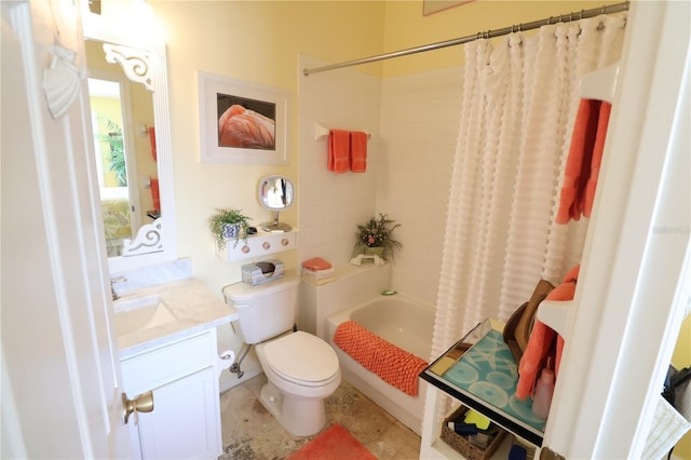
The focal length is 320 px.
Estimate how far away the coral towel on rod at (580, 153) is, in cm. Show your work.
Endpoints: (595, 99), (571, 221)
True size ≈ 28.8 cm
Apparent size = sqrt((595 - 571)^2 + (221 - 99)^2) = 124 px
Distance = focal length * true size / apparent size = 320 * 28.8 / 124 = 74.3 cm
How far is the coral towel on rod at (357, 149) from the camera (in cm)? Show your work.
Endpoints: (359, 131), (358, 172)
True size ≈ 30.9 cm
Apparent size = sqrt((359 - 358)^2 + (172 - 131)^2) = 41 px
Distance = focal length * true size / apparent size = 320 * 30.9 / 41 = 241.2 cm
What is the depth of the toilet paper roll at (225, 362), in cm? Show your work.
Endpoints: (233, 351), (220, 374)
True size ≈ 12.2 cm
Apparent size = sqrt((233 - 220)^2 + (374 - 351)^2) = 26 px
Distance = focal length * true size / apparent size = 320 * 12.2 / 26 = 150.2 cm
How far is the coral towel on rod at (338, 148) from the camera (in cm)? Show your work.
Endpoints: (338, 129), (338, 173)
True size ≈ 31.2 cm
Apparent size = 173 - 129 = 44 px
Distance = focal length * true size / apparent size = 320 * 31.2 / 44 = 226.9 cm
